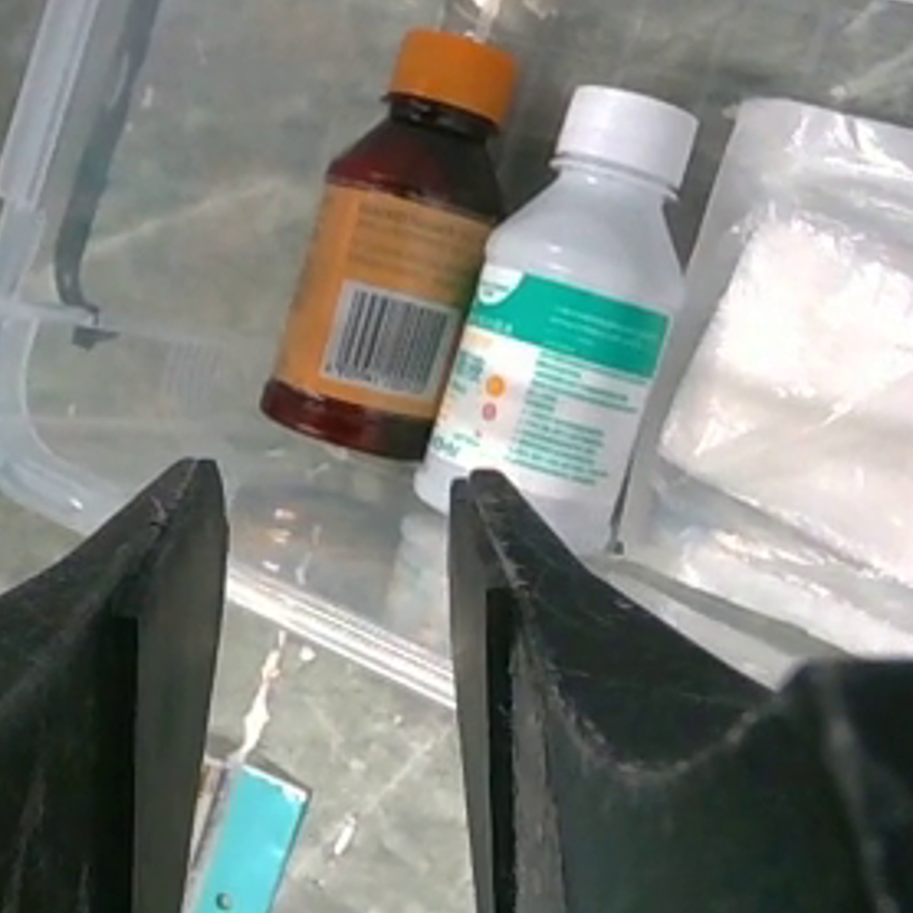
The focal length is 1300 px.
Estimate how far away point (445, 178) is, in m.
0.295
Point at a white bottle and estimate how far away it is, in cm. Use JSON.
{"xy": [576, 300], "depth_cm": 27.1}
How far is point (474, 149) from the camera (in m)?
0.304
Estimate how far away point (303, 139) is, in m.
0.359
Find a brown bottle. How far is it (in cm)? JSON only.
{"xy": [408, 211], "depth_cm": 29.2}
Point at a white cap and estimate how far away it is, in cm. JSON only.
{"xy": [628, 129], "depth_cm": 27.8}
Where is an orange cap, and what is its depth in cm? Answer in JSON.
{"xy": [451, 70], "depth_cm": 29.9}
